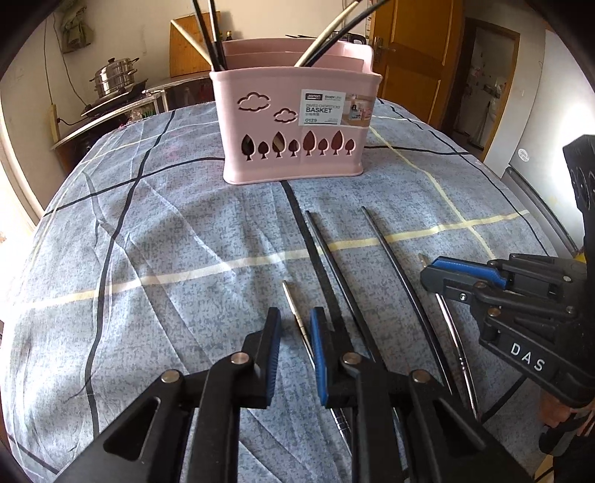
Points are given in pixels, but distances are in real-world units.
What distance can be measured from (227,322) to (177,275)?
1.96 inches

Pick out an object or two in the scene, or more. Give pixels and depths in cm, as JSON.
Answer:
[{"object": "steel chopstick", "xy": [298, 320], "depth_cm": 12.7}, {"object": "tabletop", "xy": [156, 238], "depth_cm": 15.7}, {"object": "pink basket", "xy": [294, 123], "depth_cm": 17.3}]

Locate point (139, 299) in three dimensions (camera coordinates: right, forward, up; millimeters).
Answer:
(-103, 126, -29)

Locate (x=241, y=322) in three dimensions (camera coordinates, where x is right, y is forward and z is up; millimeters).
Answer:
(-30, 124, -38)

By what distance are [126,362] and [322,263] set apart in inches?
5.66

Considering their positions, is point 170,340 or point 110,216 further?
point 110,216

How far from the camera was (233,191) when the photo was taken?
7.66 inches

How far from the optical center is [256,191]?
19.7 centimetres

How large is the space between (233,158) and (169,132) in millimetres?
222

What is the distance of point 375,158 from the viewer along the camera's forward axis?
249mm

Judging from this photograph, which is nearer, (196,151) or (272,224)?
(272,224)

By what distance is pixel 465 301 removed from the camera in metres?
0.107

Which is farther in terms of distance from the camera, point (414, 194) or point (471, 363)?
point (414, 194)

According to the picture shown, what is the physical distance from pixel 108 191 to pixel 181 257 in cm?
17.3

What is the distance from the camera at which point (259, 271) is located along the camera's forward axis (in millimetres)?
145

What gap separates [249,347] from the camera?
0.087 meters

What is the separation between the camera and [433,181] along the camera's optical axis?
226 millimetres

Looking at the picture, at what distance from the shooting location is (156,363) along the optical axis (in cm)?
10.3
